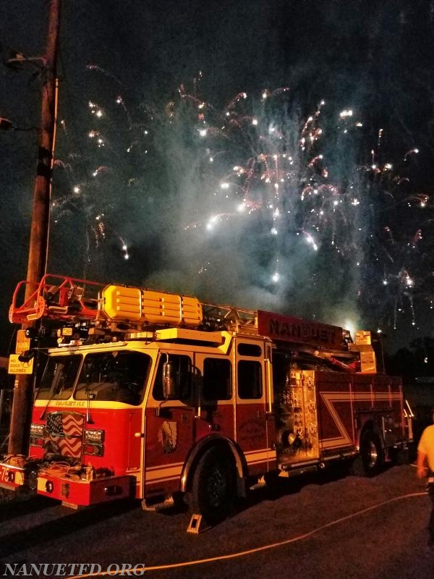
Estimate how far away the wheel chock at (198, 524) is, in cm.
603.5
